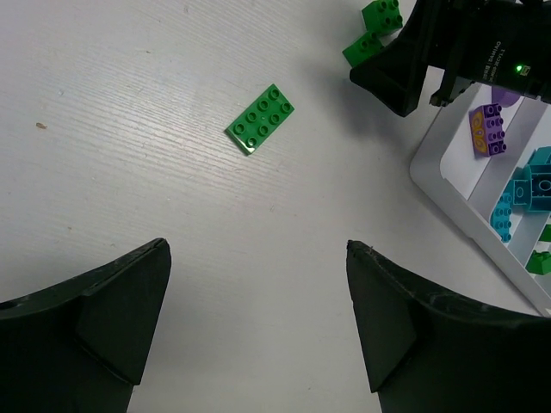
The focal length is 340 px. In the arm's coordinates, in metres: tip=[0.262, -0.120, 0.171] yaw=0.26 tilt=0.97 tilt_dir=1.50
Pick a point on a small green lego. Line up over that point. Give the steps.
Small green lego: pixel (368, 45)
Where the gripper would land: (185, 230)
Gap right in the image ~ 0.172 m
Gap up in the image ~ 0.183 m
Image right, in the arm's axes = (cos(yaw), sin(yaw)) = (cos(0.26), sin(0.26)) = (0.966, 0.257)
Image up, in the arm's axes = (-sin(yaw), cos(yaw)) = (-0.257, 0.966)
Move = gap right * image right + gap up * image up = 0.172 * (0.966, 0.257) + 0.183 * (-0.257, 0.966) = (0.119, 0.221) m
Target = tip + move = (0.262, -0.120) + (0.119, 0.221) = (0.381, 0.101) m
Length of the move = sqrt(0.119**2 + 0.221**2) = 0.251 m
Lined up before the move (within 0.02 m)? 0.251 >= 0.02, so no
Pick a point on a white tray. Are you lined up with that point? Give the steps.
White tray: pixel (463, 182)
Where the gripper would land: (185, 230)
Gap right in the image ~ 0.340 m
Gap up in the image ~ 0.053 m
Image right, in the arm's axes = (cos(yaw), sin(yaw)) = (cos(0.26), sin(0.26)) = (0.966, 0.257)
Image up, in the arm's axes = (-sin(yaw), cos(yaw)) = (-0.257, 0.966)
Move = gap right * image right + gap up * image up = 0.340 * (0.966, 0.257) + 0.053 * (-0.257, 0.966) = (0.315, 0.139) m
Target = tip + move = (0.262, -0.120) + (0.315, 0.139) = (0.577, 0.019) m
Length of the move = sqrt(0.315**2 + 0.139**2) = 0.344 m
Lined up (within 0.02 m)? 0.344 >= 0.02, so no
